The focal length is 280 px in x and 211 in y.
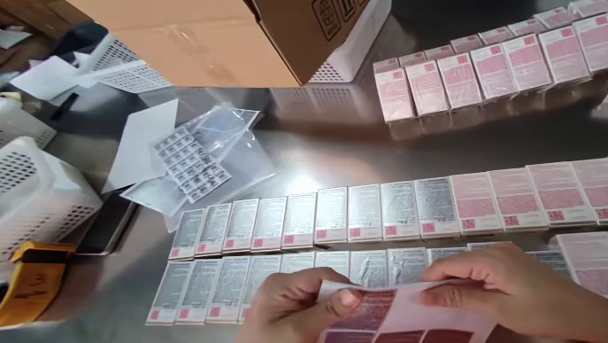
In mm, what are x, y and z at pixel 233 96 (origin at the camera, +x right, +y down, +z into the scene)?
(-185, -278, 887)

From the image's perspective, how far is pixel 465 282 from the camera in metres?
0.18

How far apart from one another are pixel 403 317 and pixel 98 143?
1150mm

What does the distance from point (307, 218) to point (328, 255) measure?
0.248 ft

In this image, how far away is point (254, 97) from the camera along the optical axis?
2.861 feet

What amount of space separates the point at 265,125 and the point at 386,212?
51.2cm

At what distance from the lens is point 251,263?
398 mm

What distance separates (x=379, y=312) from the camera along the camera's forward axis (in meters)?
0.20

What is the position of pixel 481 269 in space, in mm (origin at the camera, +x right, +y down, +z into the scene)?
(119, 89, 163)

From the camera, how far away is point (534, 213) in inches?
10.05

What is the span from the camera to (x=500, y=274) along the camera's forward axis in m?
0.15

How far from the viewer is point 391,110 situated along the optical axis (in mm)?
437

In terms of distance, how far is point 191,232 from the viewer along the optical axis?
0.49m

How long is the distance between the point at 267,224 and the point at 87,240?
43.7 centimetres

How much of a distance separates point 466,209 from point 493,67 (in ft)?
0.96

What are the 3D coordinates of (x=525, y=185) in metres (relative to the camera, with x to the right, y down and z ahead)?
(0.260, 0.020, 0.278)

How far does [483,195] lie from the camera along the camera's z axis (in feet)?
0.96
